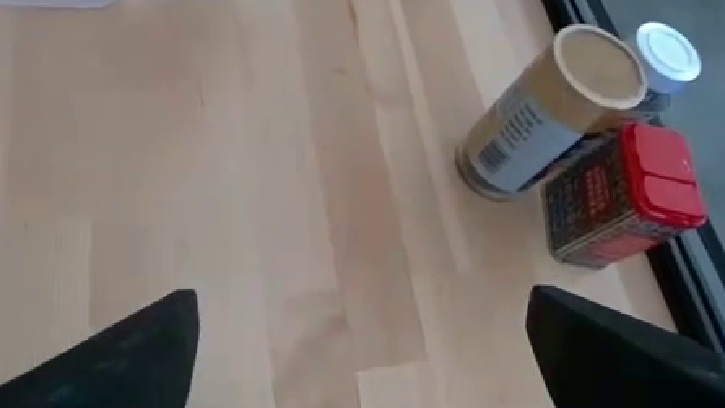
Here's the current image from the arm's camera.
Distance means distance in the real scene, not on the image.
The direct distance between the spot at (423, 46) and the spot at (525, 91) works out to 14 cm.
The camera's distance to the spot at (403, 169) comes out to 37 cm.
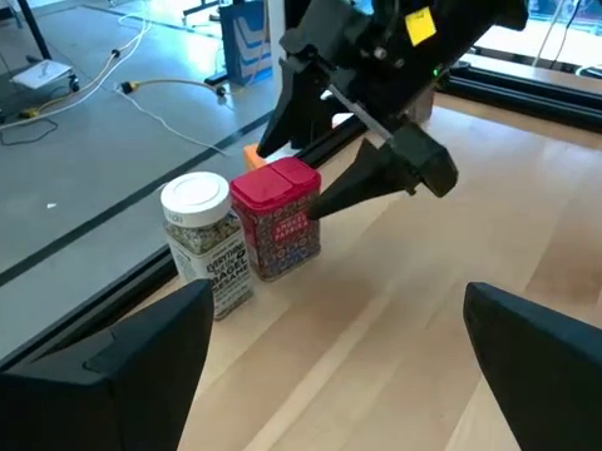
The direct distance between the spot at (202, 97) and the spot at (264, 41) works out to 57 cm.
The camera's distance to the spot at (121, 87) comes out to 282 cm.
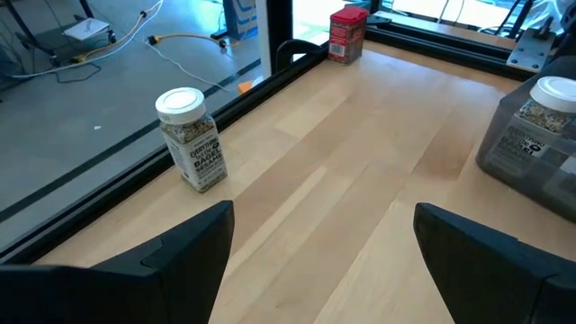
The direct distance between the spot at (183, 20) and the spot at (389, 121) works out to 328 cm.
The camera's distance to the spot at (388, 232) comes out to 29 cm.
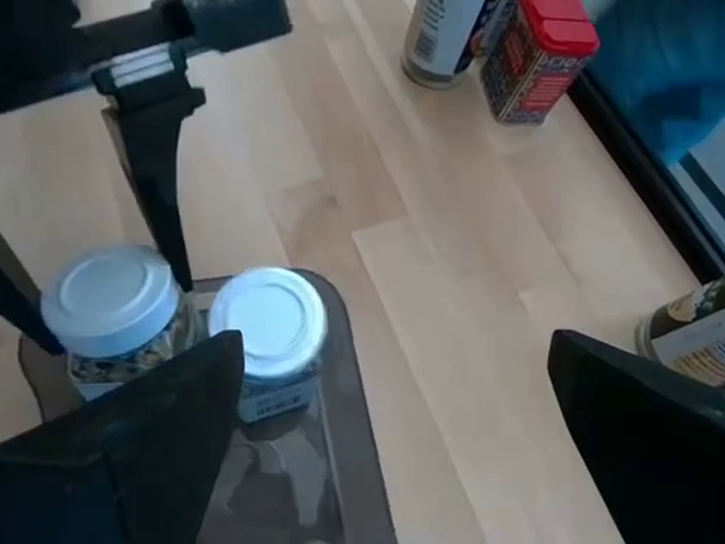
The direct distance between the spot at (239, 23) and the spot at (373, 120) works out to 25 cm.
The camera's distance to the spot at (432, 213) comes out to 36 cm.
